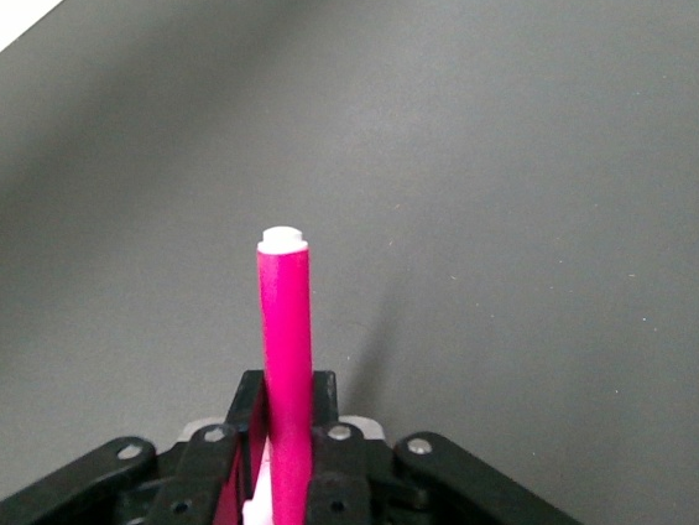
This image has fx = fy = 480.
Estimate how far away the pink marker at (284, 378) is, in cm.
14.6
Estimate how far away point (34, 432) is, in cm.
25.1
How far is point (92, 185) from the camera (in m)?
0.33
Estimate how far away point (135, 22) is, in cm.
41.7
